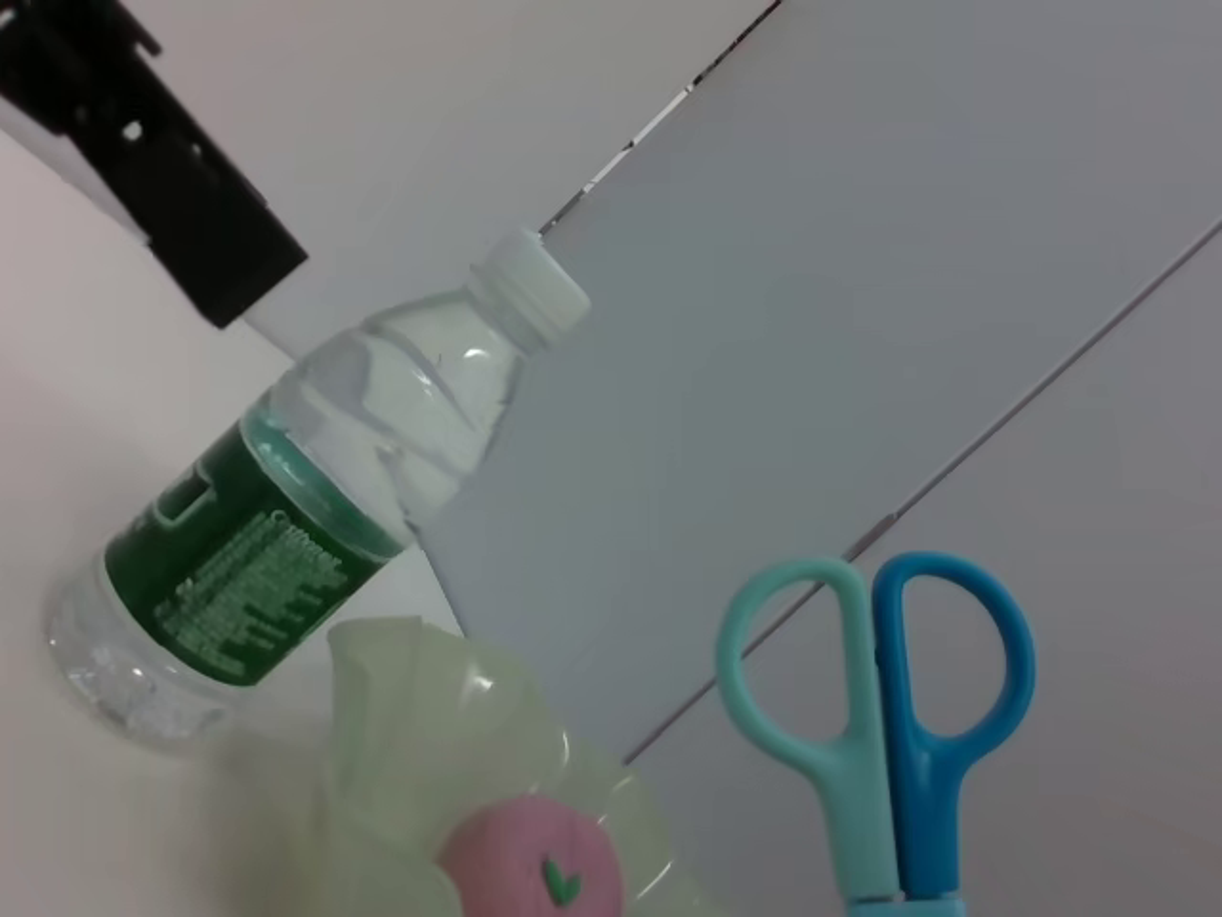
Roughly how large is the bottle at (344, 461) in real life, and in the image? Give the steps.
Real size ≈ 17.4 cm
Edges: (88, 701), (556, 265)
Size in pixels = √((556 - 88)² + (701 - 265)²) = 640 px
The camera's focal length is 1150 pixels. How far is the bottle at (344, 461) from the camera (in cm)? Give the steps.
Depth = focal length · real size / size in pixels = 1150 · 17.4 / 640 = 31.3 cm
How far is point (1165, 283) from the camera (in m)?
0.50
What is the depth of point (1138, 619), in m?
0.43
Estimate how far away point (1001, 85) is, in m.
0.62
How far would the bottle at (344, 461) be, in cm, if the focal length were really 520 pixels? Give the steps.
Depth = focal length · real size / size in pixels = 520 · 17.4 / 640 = 14.1 cm
